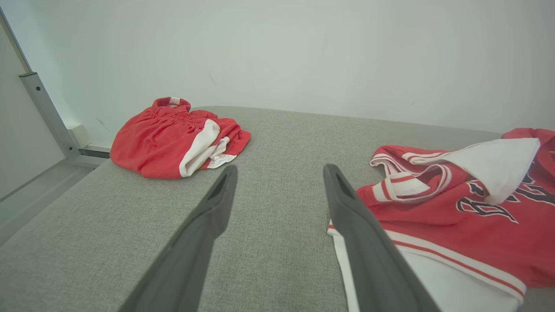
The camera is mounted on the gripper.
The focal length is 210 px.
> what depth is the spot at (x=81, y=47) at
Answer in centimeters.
62.4
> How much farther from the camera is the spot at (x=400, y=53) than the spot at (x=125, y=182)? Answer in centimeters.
26.9
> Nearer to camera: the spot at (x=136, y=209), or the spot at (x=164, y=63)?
spot at (x=136, y=209)
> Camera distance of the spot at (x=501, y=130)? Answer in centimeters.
58.7
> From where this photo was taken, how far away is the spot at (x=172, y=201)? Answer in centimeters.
23.8
